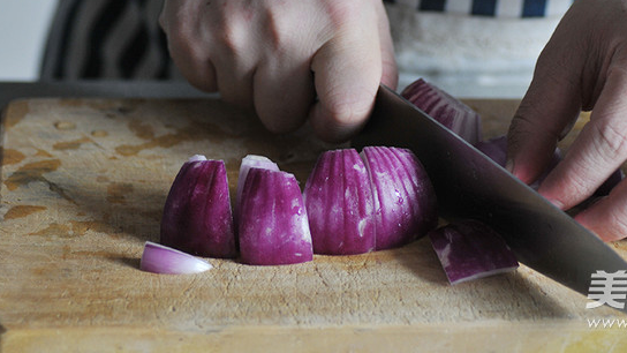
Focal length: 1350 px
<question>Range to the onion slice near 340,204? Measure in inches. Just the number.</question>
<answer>26.5</answer>
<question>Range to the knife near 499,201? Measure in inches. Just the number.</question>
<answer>26.7</answer>
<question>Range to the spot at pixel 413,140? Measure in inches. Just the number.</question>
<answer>28.9</answer>
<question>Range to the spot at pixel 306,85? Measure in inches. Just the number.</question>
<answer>29.9</answer>
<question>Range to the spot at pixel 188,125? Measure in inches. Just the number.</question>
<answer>31.6</answer>
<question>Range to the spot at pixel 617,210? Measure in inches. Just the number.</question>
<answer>26.2</answer>
